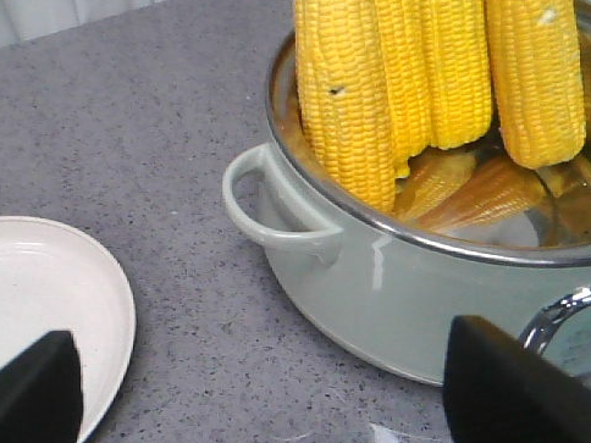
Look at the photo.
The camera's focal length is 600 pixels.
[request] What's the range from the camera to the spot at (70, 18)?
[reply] 61.7 cm.
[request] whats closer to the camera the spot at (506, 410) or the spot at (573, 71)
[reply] The spot at (506, 410).
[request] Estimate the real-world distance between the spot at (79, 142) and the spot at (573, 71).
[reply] 37.0 cm.
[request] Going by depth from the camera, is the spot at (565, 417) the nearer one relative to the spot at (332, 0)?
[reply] Yes.
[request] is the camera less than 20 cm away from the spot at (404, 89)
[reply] No.
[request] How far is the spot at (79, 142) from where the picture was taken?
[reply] 50.0 cm.
